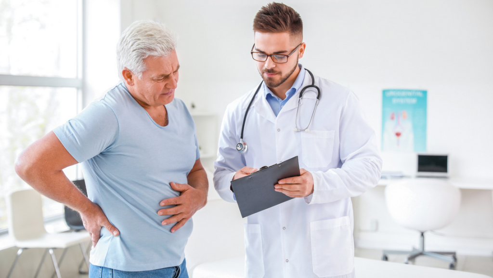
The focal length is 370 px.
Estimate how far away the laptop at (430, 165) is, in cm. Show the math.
Opposite edges: (416, 165), (448, 165)
Physical span ≈ 32.4 cm
Apparent span = 448 - 416 = 32 px
Depth = focal length × physical span / apparent span = 370 × 32.4 / 32 = 374.6 cm
